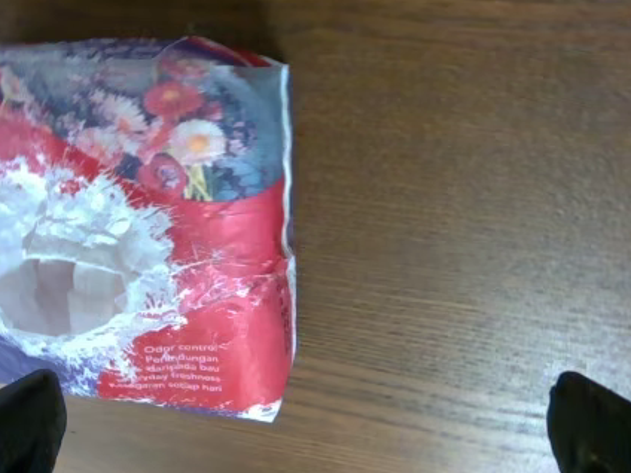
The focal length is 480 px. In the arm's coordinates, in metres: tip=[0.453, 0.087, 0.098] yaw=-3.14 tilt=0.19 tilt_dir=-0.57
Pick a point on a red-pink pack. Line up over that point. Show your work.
Red-pink pack: at (88, 155)
Going straight down, the gripper lands at: (345, 227)
Gap right in the image: about -0.069 m
Gap up in the image: about 0.038 m
Image right, in the arm's axes = (cos(yaw), sin(yaw)) = (cos(-3.14), sin(-3.14)) = (-1.000, -0.002)
Image up, in the arm's axes = (-sin(yaw), cos(yaw)) = (0.002, -1.000)
Move = gap right * image right + gap up * image up = -0.069 * (-1.000, -0.002) + 0.038 * (0.002, -1.000) = (0.069, -0.038) m
New position = tip + move = (0.453, 0.087) + (0.069, -0.038) = (0.522, 0.049) m
Distance to move = sqrt(0.069^2 + (-0.038)^2) = 0.079 m
Lined up to begin with (within 0.02 m)? 0.079 >= 0.02, so no
